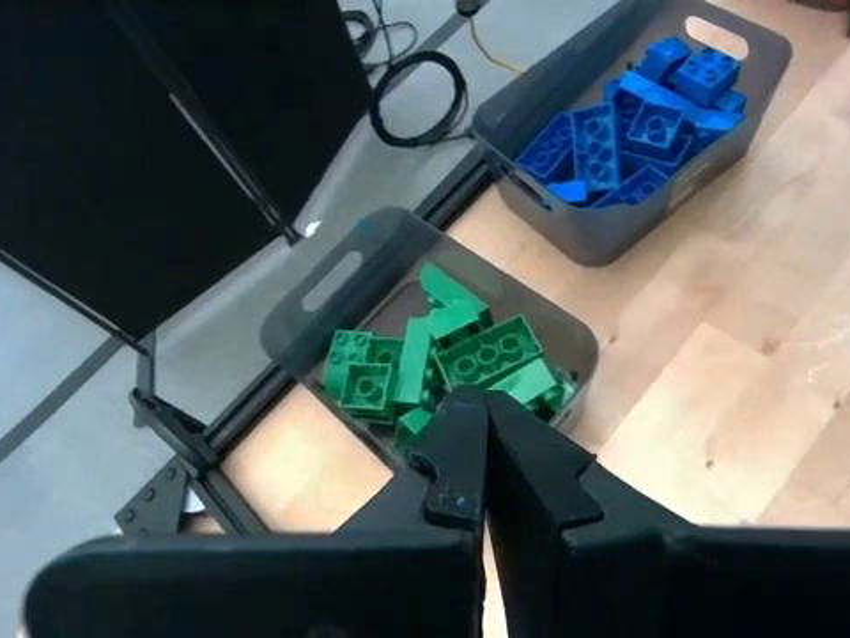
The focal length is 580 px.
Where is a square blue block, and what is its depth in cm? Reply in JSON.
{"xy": [666, 52], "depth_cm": 44.8}
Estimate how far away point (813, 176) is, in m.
0.427
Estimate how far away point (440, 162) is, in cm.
164.3
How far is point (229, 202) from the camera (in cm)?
149.5
